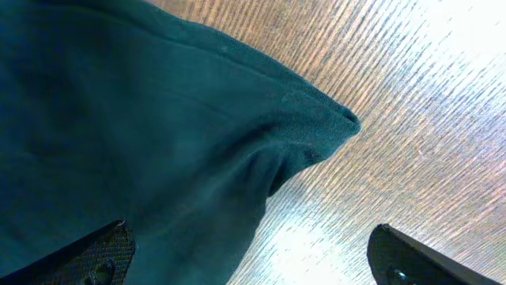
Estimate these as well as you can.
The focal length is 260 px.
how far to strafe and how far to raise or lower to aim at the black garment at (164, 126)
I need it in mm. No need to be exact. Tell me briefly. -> The offset is 41 millimetres left and 27 millimetres up.
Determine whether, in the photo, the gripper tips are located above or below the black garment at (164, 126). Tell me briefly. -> In the photo, the gripper tips are below the black garment at (164, 126).
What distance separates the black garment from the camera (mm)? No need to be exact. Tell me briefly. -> Depth: 122 millimetres.
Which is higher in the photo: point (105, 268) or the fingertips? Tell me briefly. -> The fingertips are higher in the photo.
